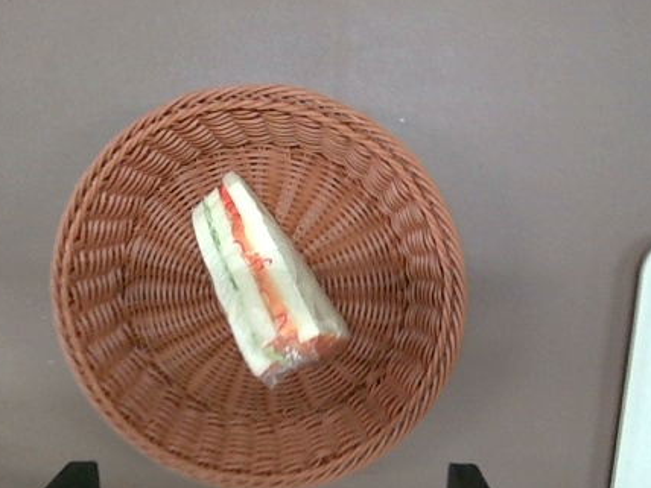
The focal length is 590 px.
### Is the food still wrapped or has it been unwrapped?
still wrapped

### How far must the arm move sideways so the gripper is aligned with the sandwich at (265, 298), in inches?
left: 0.8 inches

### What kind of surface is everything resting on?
Everything is resting on a plain, grayish-brown flat surface.

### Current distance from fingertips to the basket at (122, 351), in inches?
12.8 inches

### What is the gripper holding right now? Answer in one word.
nothing

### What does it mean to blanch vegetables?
boil briefly, then cool in ice water

